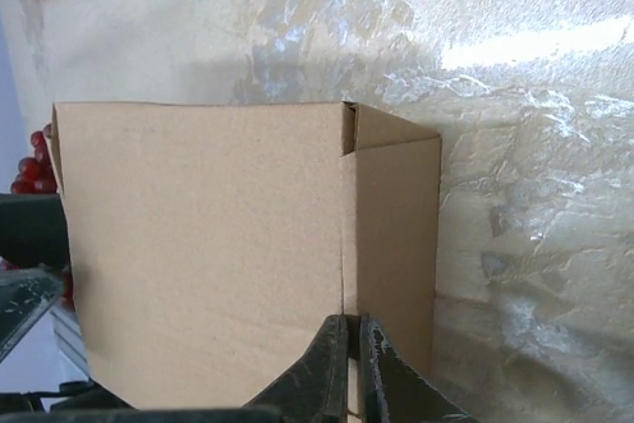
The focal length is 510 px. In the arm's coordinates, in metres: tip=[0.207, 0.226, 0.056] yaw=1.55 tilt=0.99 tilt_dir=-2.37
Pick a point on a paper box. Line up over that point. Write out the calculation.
Paper box: pixel (229, 226)
Spot straight below the gripper: (412, 305)
Offset right in the picture: about -0.046 m
Offset up in the picture: about 0.025 m
Picture right, in the arm's axes = (cos(yaw), sin(yaw)) = (cos(1.55), sin(1.55)) = (0.021, 1.000)
Picture up, in the arm's axes = (-sin(yaw), cos(yaw)) = (-1.000, 0.021)
Move = offset right * picture right + offset up * picture up = -0.046 * (0.021, 1.000) + 0.025 * (-1.000, 0.021) = (-0.026, -0.045) m
Goal = tip + move = (0.207, 0.226) + (-0.026, -0.045) = (0.181, 0.181) m
Length of the move = sqrt((-0.026)^2 + (-0.045)^2) = 0.052 m
Lined up already (within 0.02 m)? 0.052 >= 0.02, so no
